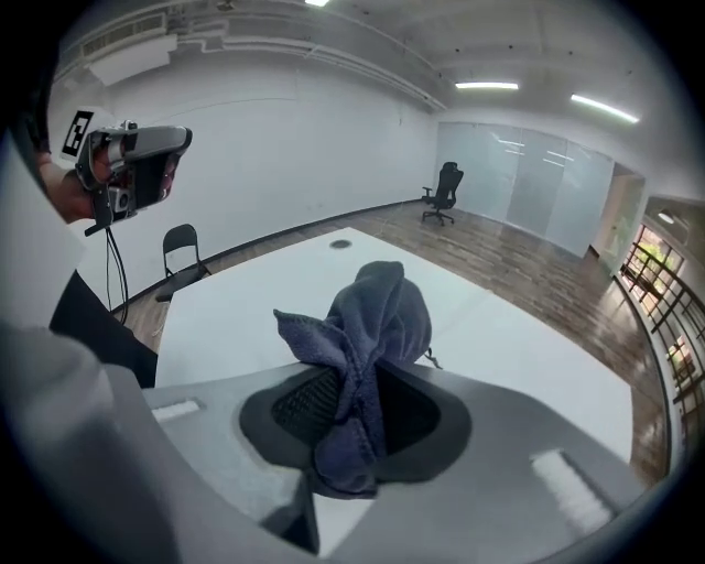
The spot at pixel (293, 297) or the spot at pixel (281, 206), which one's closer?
The spot at pixel (293, 297), I think.
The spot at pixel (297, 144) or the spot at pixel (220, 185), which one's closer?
The spot at pixel (220, 185), I think.
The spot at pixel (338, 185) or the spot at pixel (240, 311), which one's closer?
The spot at pixel (240, 311), I think.
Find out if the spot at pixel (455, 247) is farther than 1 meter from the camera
Yes.
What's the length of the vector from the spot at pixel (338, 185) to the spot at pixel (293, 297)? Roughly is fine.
It's about 3.0 meters.
